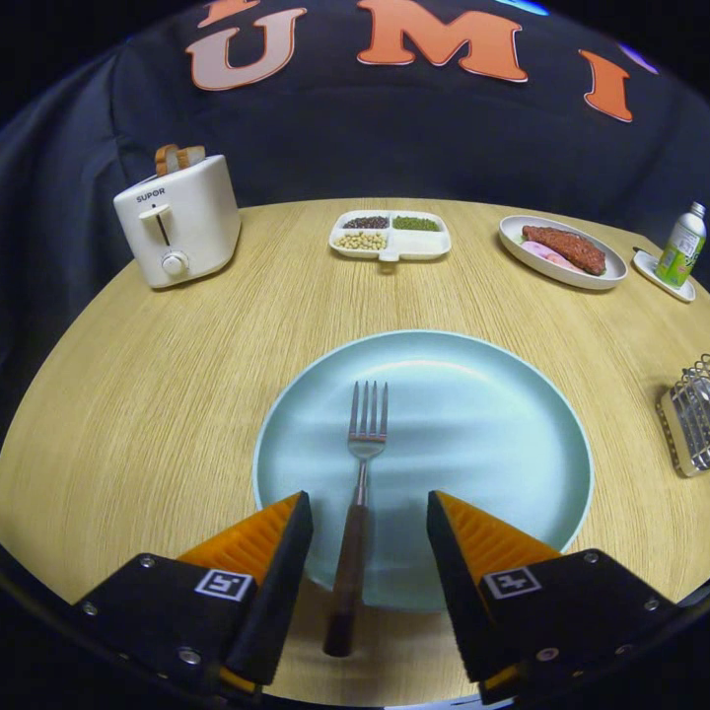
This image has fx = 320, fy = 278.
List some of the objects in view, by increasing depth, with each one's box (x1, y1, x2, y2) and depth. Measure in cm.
1. light blue plate: [253, 330, 593, 611]; 21.4 cm
2. bread slice: [155, 143, 180, 177]; 26.4 cm
3. white toaster: [113, 155, 241, 288]; 28.8 cm
4. brown cooked meat: [522, 226, 605, 276]; 36.4 cm
5. white divided tray: [328, 210, 451, 262]; 38.5 cm
6. white oval plate: [499, 215, 628, 290]; 41.3 cm

